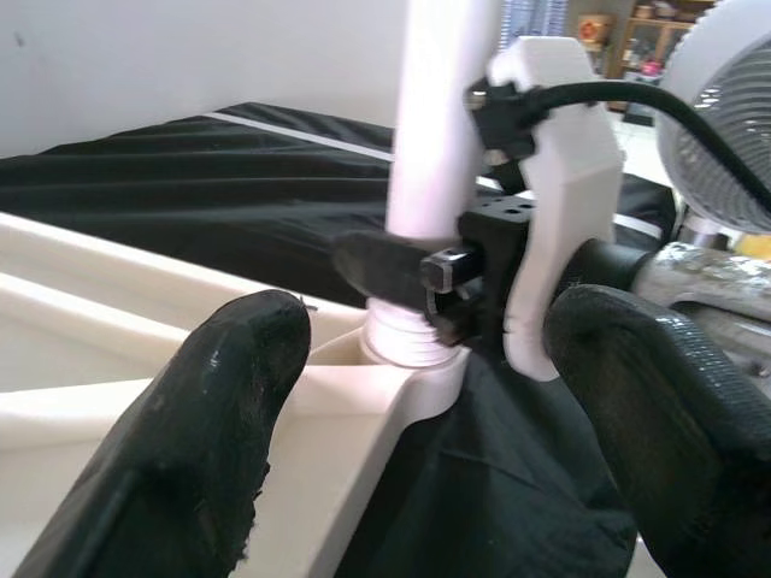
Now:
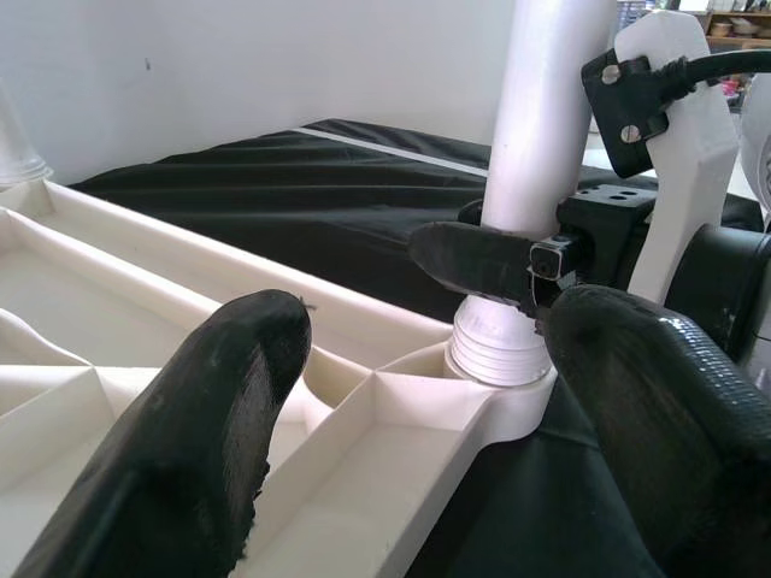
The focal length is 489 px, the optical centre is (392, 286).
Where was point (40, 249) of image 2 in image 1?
out of view
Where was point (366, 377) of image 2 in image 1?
hidden
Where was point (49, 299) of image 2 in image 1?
out of view
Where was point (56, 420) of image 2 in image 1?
out of view
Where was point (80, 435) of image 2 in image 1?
out of view
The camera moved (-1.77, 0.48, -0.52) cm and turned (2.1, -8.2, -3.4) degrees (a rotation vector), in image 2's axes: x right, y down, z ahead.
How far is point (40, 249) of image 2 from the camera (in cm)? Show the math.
In image 1: out of view, so can't triangulate
Depth by eye ≈ 34.7 cm
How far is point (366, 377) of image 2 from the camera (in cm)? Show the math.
In image 1: hidden, so can't triangulate
Depth by eye ≈ 22.2 cm
